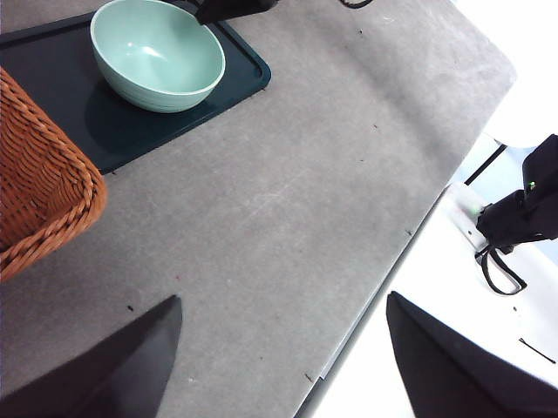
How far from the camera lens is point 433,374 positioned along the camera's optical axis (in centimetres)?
9.0

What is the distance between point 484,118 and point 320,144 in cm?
37.2

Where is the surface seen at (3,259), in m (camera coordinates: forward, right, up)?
(0.231, -0.165, -0.029)

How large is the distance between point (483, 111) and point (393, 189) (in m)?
0.321

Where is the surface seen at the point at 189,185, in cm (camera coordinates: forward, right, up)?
(37.9, -9.2, 2.3)

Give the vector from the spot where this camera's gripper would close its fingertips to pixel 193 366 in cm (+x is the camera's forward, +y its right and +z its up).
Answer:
(18.4, -7.2, -9.2)

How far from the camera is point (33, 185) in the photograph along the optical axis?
29.8 cm

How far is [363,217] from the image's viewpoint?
1.501 feet

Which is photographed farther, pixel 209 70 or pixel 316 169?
pixel 316 169

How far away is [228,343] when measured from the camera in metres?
0.327

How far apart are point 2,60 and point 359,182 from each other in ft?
1.248

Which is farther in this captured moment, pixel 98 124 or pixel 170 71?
pixel 170 71

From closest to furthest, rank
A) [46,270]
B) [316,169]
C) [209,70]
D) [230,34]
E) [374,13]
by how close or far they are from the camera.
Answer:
[46,270]
[209,70]
[316,169]
[230,34]
[374,13]

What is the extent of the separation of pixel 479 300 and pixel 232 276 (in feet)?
1.006

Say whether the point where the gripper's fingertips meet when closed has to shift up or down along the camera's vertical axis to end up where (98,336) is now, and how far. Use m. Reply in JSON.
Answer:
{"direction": "down", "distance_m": 0.063}

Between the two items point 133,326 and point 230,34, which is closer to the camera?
point 133,326

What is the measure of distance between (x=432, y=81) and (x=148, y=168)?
515mm

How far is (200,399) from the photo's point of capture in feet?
0.980

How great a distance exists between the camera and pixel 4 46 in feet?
1.179

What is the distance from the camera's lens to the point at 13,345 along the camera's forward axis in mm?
265

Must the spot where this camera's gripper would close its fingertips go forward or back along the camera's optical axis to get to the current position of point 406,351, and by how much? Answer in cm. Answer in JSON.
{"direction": "back", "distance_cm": 1.8}

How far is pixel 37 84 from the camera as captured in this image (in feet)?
1.173

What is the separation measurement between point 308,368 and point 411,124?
0.397m

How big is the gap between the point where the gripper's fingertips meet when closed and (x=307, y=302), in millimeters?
260

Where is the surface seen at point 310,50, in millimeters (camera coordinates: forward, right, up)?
(564, 36, 226)

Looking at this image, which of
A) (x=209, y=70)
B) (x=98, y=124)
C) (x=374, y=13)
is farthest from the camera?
(x=374, y=13)

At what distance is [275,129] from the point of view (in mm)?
463
